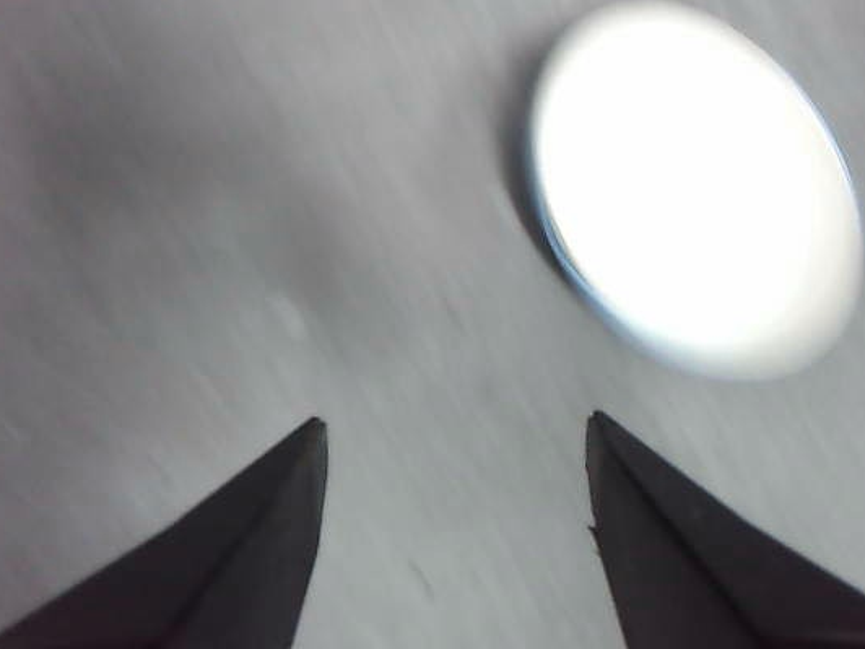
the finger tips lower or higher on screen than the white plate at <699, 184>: lower
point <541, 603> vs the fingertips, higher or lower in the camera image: lower
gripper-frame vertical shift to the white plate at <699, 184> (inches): down by 1.5
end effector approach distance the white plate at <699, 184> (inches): 12.4
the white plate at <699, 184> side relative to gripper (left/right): right
